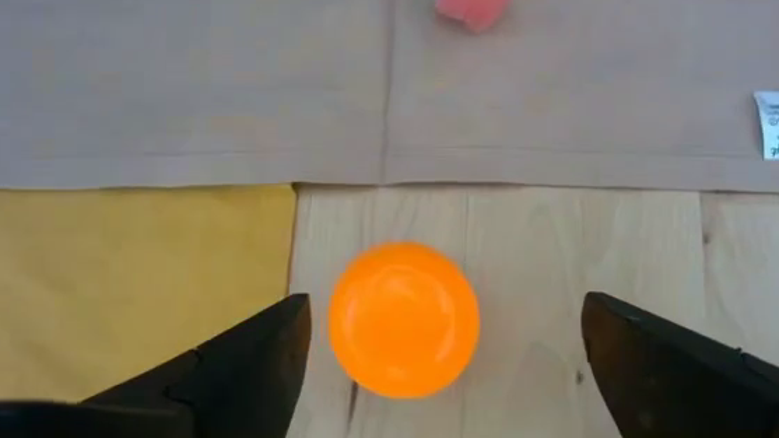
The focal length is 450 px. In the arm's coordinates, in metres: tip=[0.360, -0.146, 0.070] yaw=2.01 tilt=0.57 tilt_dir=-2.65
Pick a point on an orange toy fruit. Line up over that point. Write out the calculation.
Orange toy fruit: at (404, 316)
Spot straight below the gripper: (431, 322)
Offset right in the image ≈ -0.008 m
Offset up in the image ≈ 0.002 m
Image right, in the arm's axes = (cos(yaw), sin(yaw)) = (cos(2.01), sin(2.01)) = (-0.425, 0.905)
Image up, in the arm's axes = (-sin(yaw), cos(yaw)) = (-0.905, -0.425)
Move = offset right · image right + offset up · image up = -0.008 · (-0.425, 0.905) + 0.002 · (-0.905, -0.425) = (0.002, -0.008) m
Goal = tip + move = (0.360, -0.146) + (0.002, -0.008) = (0.362, -0.154) m
Distance to move = √(0.002² + (-0.008)²) = 0.008 m
Lined up before the move (within 0.02 m)? 0.008 < 0.02, so yes
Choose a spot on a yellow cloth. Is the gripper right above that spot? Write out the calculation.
Yellow cloth: at (99, 277)
Spot straight below the gripper: (431, 322)
Offset right in the image ≈ -0.127 m
Offset up in the image ≈ 0.019 m
Image right, in the arm's axes = (cos(yaw), sin(yaw)) = (cos(2.01), sin(2.01)) = (-0.425, 0.905)
Image up, in the arm's axes = (-sin(yaw), cos(yaw)) = (-0.905, -0.425)
Move = offset right · image right + offset up · image up = -0.127 · (-0.425, 0.905) + 0.019 · (-0.905, -0.425) = (0.037, -0.123) m
Goal = tip + move = (0.360, -0.146) + (0.037, -0.123) = (0.397, -0.269) m
Distance to move = √(0.037² + (-0.123)²) = 0.128 m
Lined up (within 0.02 m)? 0.128 ≥ 0.02, so no
